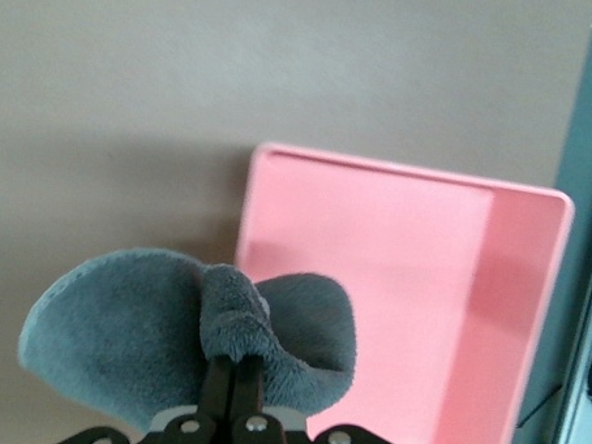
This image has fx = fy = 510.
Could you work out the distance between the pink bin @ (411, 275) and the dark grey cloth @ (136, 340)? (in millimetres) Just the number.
356
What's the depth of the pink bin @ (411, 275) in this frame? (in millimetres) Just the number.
489
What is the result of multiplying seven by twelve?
Eighty-four
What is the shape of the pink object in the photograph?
Rectangular, with rounded corners
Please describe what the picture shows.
The picture shows a black gripper holding a bunched blue-grey cloth partly over an open pink bin on a plain greyish surface.
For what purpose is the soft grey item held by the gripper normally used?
It is normally used for wiping, cleaning or drying surfaces.
